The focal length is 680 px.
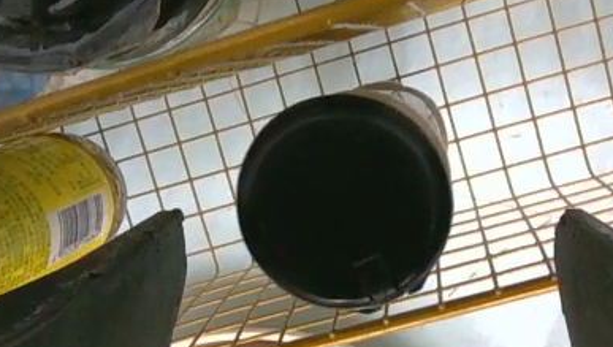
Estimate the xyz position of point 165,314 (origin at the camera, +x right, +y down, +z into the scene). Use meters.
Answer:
(-0.027, 0.028, 0.140)

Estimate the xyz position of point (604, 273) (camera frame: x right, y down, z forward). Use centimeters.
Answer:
(5.2, 1.7, 11.5)

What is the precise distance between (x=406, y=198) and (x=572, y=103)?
153 millimetres

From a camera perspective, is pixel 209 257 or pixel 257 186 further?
pixel 209 257

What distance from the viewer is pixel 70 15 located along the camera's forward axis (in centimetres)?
12.2

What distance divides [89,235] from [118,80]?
115mm

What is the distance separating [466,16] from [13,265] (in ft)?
0.552

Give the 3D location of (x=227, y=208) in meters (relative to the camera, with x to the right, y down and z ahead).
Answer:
(-0.031, 0.014, 0.283)

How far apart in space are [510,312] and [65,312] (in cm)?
21.5

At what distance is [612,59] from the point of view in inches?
9.48

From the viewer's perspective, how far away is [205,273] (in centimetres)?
29.3

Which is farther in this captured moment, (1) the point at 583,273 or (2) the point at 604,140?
(2) the point at 604,140

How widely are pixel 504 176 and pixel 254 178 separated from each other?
0.159 metres

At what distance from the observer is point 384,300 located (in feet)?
0.421

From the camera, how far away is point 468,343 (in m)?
0.281

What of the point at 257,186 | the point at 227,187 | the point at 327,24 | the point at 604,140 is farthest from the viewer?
the point at 227,187

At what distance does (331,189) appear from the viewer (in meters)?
0.126

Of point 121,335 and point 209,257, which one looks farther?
point 209,257

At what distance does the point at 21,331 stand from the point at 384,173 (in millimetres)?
63

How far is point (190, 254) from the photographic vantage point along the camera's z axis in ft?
0.957

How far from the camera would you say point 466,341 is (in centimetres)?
28.1

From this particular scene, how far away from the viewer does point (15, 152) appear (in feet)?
0.687

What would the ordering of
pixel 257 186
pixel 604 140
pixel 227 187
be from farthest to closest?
pixel 227 187 > pixel 604 140 > pixel 257 186
